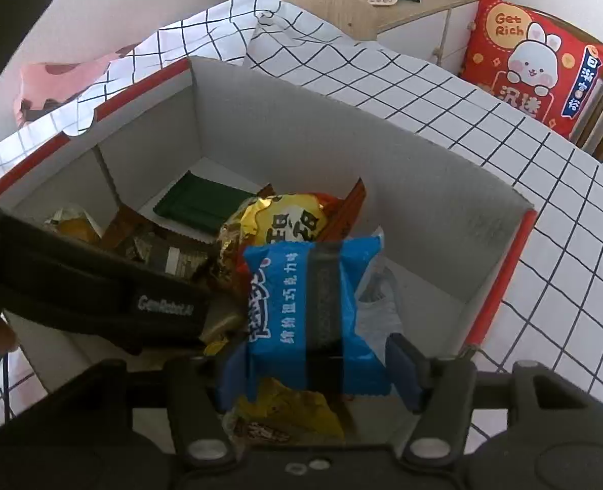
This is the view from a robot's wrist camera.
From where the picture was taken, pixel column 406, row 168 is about 21.7 centimeters away.
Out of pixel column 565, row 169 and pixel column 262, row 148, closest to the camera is pixel column 262, row 148.
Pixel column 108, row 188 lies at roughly 27.3 centimeters from the camera.
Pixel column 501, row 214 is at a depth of 18.8 centimeters.
